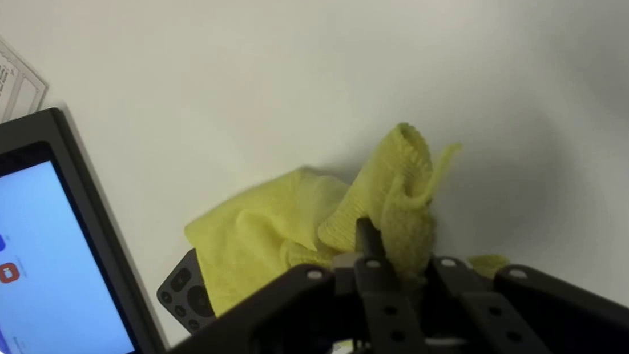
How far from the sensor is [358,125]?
0.314 meters

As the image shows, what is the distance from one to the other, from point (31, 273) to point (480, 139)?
1.378ft

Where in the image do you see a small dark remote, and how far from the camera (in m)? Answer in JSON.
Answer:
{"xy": [186, 295], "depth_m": 0.385}

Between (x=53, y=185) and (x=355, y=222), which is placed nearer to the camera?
(x=355, y=222)

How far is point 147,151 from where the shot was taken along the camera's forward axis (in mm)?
380

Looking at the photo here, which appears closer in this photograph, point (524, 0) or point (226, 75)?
point (524, 0)

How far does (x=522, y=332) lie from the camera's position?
90mm

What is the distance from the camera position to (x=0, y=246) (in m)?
0.395

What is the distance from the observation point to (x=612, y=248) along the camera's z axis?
0.919ft

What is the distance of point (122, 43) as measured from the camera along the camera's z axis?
1.189ft

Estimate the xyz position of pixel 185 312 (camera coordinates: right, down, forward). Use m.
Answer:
(-0.122, 0.128, 0.391)

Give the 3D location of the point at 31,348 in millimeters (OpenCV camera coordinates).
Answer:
(-282, 171, 410)

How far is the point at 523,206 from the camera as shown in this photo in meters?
0.291

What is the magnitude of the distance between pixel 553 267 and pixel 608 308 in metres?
0.213

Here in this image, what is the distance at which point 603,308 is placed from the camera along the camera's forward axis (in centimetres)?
10.6

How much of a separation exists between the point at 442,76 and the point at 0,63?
420mm

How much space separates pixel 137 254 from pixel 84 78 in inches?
6.78
